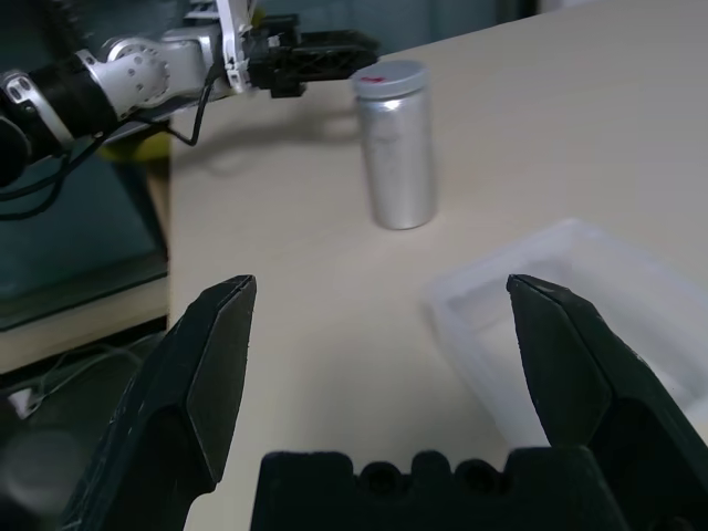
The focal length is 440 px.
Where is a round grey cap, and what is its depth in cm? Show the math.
Location: (389, 77)
Endpoints: (352, 84), (428, 73)
Size in pixels = sqrt((428 - 352)**2 + (84 - 73)**2) = 77 px
Actual size ~ 5.0 cm
Distance from the camera = focal length * actual size / size in pixels = 440 * 5.0 / 77 = 28.6 cm
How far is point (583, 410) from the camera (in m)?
0.083
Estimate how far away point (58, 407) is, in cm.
122.8
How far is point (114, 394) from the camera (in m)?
1.234
